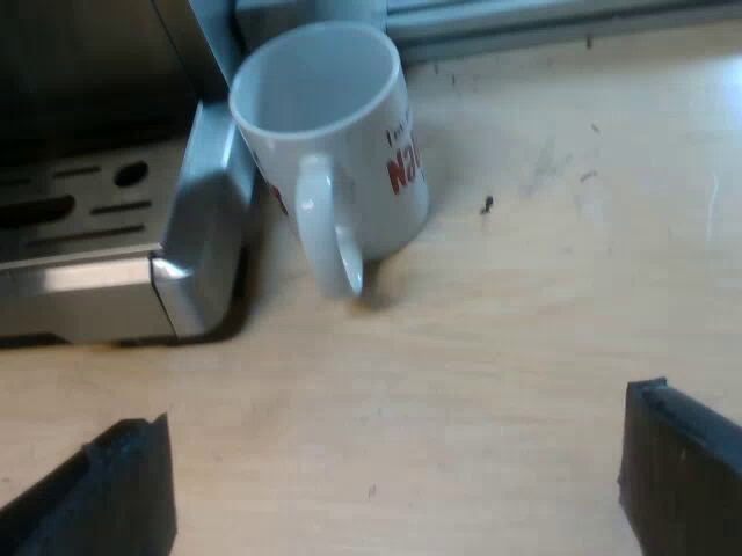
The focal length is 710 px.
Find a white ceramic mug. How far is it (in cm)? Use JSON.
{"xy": [332, 151], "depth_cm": 31.0}
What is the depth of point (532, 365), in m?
0.32
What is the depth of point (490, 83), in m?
0.44
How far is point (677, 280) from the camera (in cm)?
33.2
